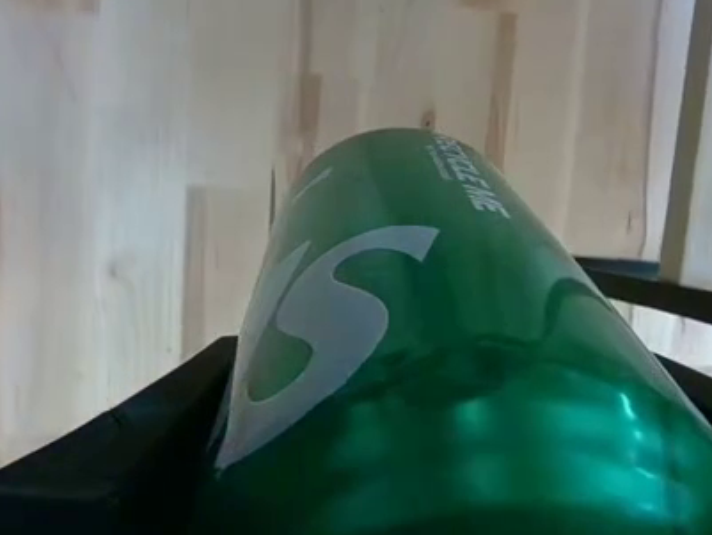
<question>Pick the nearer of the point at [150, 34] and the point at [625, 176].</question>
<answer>the point at [150, 34]</answer>
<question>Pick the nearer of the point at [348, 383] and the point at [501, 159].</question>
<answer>the point at [348, 383]</answer>
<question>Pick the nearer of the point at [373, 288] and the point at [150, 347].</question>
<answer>the point at [373, 288]</answer>
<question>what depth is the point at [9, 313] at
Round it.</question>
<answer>about 30 cm</answer>
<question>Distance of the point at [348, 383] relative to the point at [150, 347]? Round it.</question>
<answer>about 28 cm</answer>
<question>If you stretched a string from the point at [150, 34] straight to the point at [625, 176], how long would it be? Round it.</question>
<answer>about 28 cm</answer>
